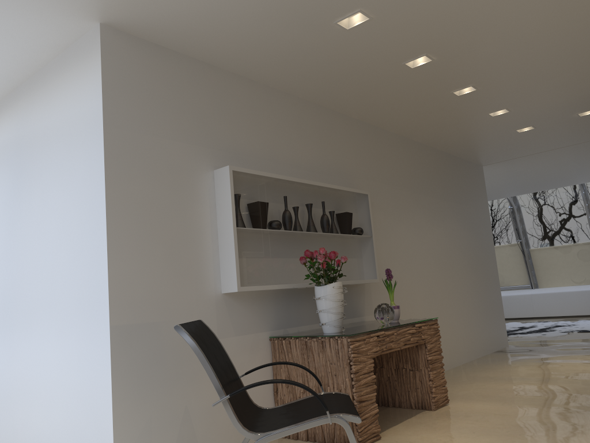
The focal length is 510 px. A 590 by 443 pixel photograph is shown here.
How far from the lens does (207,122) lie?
3.89 metres

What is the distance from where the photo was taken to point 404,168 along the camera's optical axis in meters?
6.25

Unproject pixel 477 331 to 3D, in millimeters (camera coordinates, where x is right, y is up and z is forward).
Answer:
(2551, -1535, 7147)

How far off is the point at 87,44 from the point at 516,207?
1173 centimetres

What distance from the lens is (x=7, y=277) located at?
159 inches

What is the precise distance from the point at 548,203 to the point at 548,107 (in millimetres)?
7566

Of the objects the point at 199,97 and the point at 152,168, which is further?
the point at 199,97

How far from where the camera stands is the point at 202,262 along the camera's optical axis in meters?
3.63

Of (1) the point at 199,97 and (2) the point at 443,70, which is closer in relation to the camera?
(1) the point at 199,97

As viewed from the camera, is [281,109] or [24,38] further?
[281,109]

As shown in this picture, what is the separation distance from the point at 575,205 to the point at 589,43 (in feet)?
29.6

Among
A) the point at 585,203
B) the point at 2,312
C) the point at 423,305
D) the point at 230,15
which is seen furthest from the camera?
the point at 585,203

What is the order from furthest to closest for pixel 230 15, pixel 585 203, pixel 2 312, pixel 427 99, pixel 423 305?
pixel 585 203 → pixel 423 305 → pixel 427 99 → pixel 2 312 → pixel 230 15

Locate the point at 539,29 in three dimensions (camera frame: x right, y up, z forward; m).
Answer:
(1.87, 1.47, 3.92)

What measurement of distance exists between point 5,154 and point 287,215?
2381mm

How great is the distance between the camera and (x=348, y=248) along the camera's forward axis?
4760 mm

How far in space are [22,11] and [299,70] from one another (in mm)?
2048

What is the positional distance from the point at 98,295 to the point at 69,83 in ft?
4.95

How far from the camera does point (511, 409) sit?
4.11m

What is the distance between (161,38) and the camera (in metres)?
3.57

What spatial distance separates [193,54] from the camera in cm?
383

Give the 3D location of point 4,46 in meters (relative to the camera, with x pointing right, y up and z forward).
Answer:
(-1.99, 1.19, 3.49)

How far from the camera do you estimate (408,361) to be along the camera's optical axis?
14.6 ft
